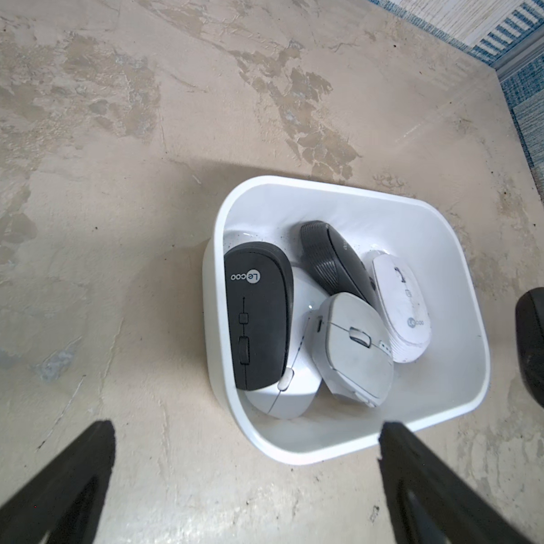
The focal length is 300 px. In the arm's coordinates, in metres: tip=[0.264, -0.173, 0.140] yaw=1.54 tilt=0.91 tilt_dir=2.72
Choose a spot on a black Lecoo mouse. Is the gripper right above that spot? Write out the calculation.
Black Lecoo mouse: at (255, 310)
Spot straight below the gripper: (168, 409)
Gap right in the image ~ 0.041 m
Gap up in the image ~ 0.056 m
Image right, in the arm's axes = (cos(yaw), sin(yaw)) = (cos(1.54), sin(1.54)) = (0.031, 1.000)
Image up, in the arm's axes = (-sin(yaw), cos(yaw)) = (-1.000, 0.031)
Move = gap right * image right + gap up * image up = 0.041 * (0.031, 1.000) + 0.056 * (-1.000, 0.031) = (-0.055, 0.043) m
Goal = tip + move = (0.264, -0.173) + (-0.055, 0.043) = (0.209, -0.130) m
Distance to move = sqrt((-0.055)**2 + 0.043**2) = 0.070 m
Lined up (within 0.02 m)? 0.070 >= 0.02, so no
